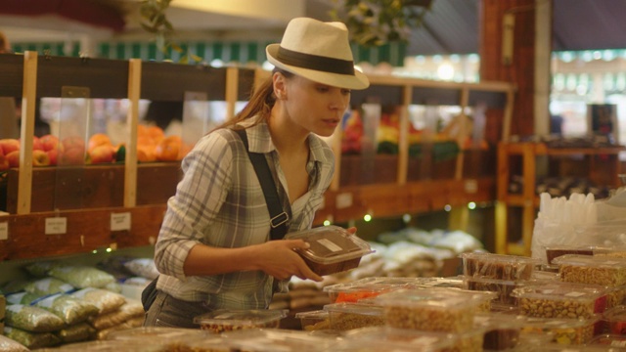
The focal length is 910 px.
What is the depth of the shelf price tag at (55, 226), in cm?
397.5
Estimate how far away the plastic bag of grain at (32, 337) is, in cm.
384.4
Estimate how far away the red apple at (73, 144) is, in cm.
407.4
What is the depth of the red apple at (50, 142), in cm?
403.7
